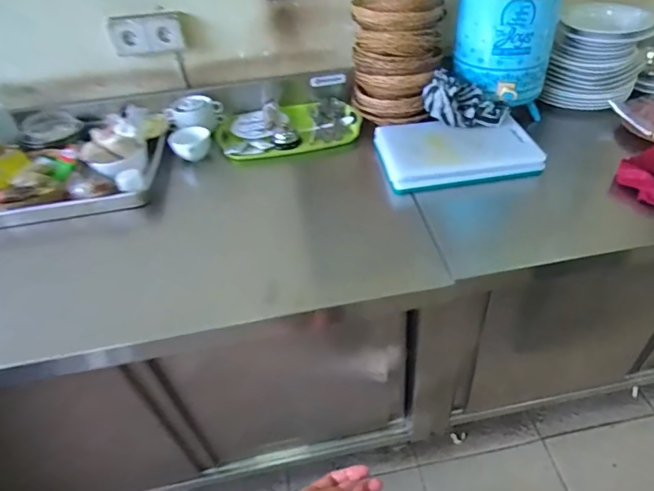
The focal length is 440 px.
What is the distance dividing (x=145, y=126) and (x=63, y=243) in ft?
1.155

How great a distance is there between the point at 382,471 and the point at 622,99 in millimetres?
1256

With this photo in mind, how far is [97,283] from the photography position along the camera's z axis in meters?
1.361

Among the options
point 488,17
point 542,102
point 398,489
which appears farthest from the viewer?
point 398,489

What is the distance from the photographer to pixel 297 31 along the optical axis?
4.086 ft

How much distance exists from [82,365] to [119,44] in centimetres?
80.4

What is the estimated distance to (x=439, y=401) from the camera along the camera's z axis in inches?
42.59

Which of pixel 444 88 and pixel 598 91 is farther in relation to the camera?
pixel 598 91

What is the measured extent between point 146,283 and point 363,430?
83.3cm

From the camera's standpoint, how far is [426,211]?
1.012m

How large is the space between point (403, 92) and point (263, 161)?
39.6 cm

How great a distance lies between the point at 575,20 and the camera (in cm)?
106.6

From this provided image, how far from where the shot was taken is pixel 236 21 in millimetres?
1489

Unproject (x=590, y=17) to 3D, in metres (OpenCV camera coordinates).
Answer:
(0.661, -0.569, 1.057)

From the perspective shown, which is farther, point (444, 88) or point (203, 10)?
point (203, 10)

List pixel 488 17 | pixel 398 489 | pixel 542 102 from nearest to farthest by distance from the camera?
1. pixel 488 17
2. pixel 542 102
3. pixel 398 489

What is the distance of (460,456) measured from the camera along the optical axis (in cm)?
130.5

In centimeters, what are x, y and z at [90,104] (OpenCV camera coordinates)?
(-63.6, -38.2, 124.6)

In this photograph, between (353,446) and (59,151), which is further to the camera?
(353,446)

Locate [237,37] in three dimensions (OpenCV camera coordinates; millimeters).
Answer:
(-300, -707, 1527)

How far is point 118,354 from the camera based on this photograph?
31.49 inches

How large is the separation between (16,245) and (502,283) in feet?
3.498

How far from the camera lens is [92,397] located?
5.044 ft
